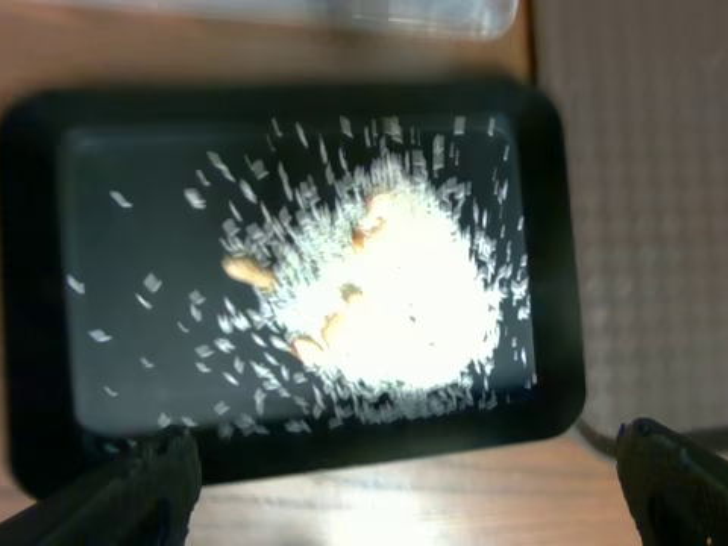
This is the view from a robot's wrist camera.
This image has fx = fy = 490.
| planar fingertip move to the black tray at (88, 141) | left 16cm; up 2cm |
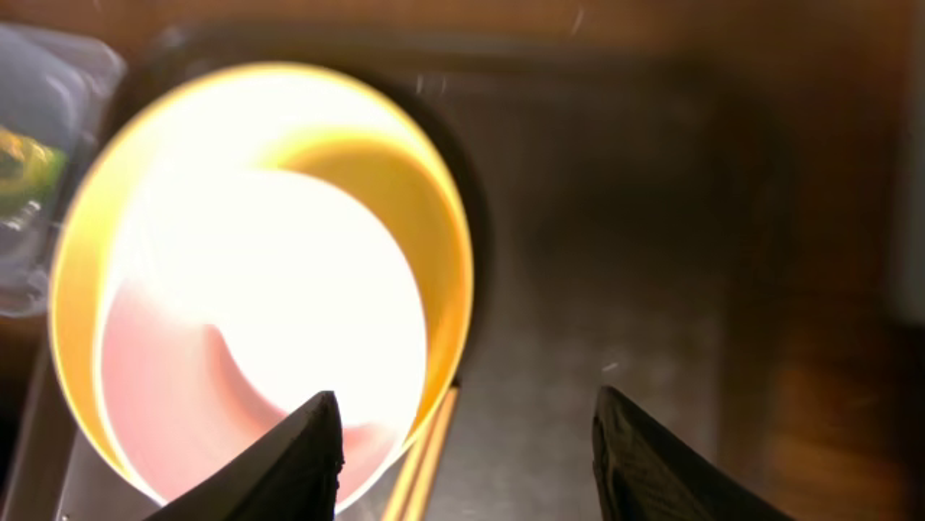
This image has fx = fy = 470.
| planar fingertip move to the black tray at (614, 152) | right 7cm; up 3cm |
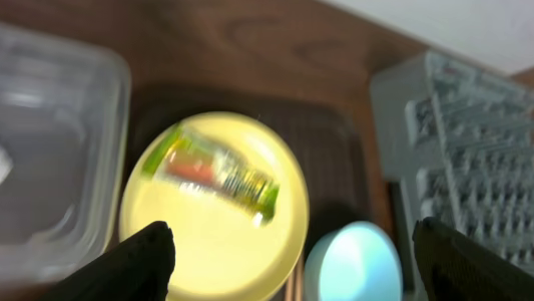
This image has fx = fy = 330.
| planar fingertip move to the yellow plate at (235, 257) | left 5cm; down 19cm |
